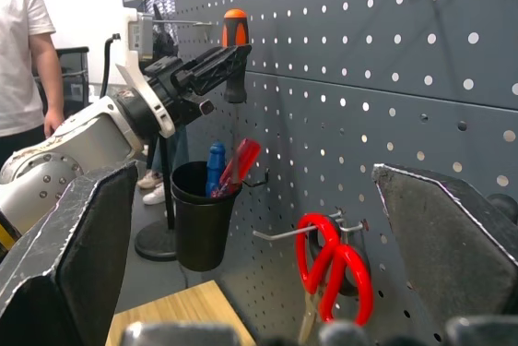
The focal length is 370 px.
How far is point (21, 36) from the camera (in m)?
1.110
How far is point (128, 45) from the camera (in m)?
0.312
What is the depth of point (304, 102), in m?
0.341
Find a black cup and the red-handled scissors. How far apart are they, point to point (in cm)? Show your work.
Black cup: at (198, 224), depth ≈ 40.1 cm
Red-handled scissors: at (334, 267), depth ≈ 29.6 cm
Gap in the image plane ≈ 11.9 cm
Depth gap = 40.1 - 29.6 = 10.5 cm
Total distance = √(gap in the image plane² + depth gap²) = √(11.9² + 10.5²) = 15.9 cm
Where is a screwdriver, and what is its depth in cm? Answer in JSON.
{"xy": [235, 29], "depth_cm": 38.0}
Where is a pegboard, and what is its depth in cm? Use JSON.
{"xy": [381, 77], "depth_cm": 25.6}
